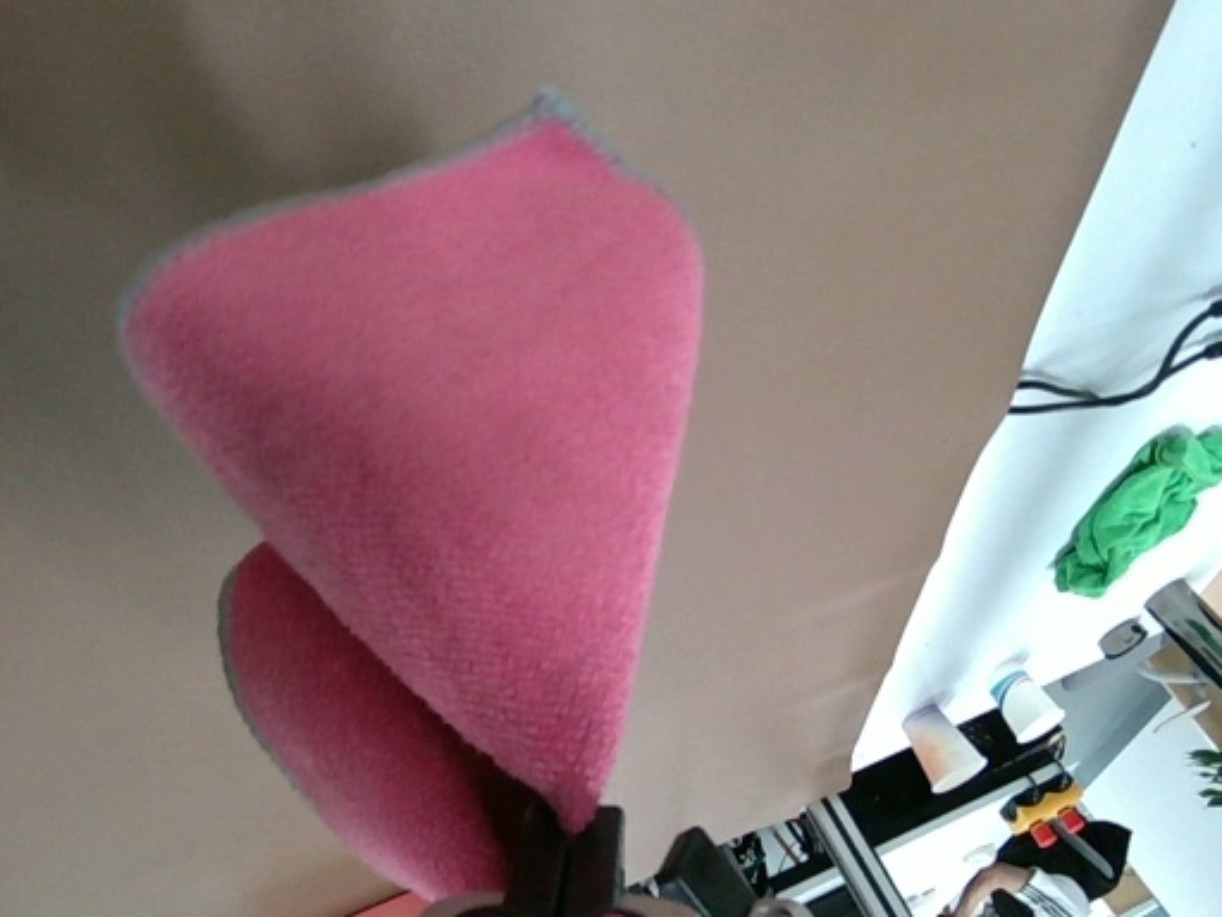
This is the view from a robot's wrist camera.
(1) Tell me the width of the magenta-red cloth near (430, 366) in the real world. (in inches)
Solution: 3.6
